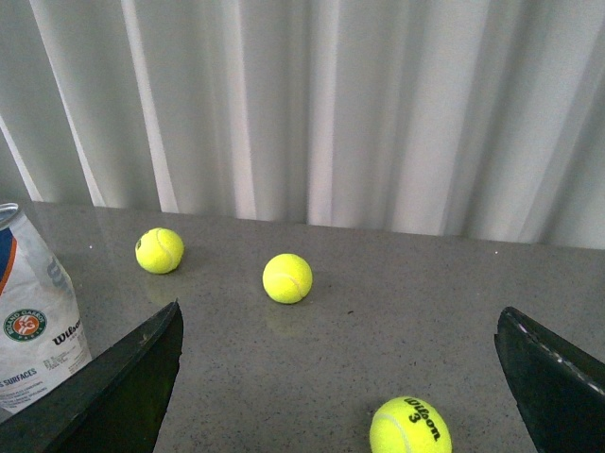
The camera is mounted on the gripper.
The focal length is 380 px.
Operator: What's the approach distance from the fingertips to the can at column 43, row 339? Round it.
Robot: 5 inches
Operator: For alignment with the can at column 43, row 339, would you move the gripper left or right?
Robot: left
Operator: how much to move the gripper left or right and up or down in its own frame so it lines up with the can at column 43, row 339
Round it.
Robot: 8 inches left / 6 inches down
